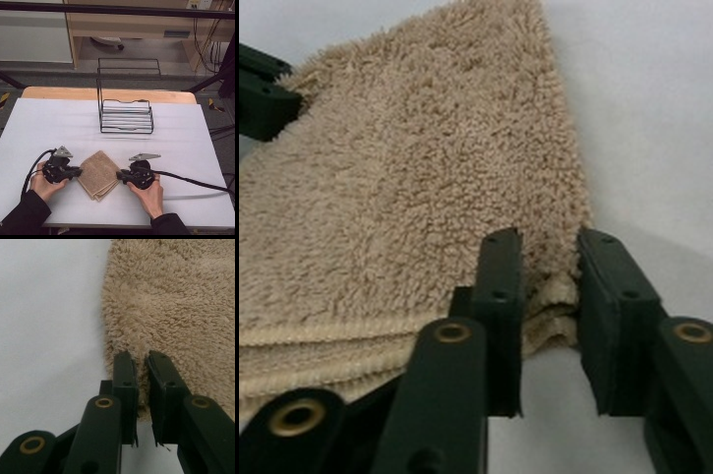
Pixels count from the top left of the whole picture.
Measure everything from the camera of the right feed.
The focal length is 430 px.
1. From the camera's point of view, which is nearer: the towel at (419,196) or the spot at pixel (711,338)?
spot at pixel (711,338)
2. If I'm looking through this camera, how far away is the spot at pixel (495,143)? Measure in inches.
4.6
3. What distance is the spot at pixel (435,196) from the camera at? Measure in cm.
11.5
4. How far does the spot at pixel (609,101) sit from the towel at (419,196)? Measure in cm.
7.0
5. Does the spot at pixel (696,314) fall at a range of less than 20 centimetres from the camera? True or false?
true
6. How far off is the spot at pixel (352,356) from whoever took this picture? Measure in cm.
10.2
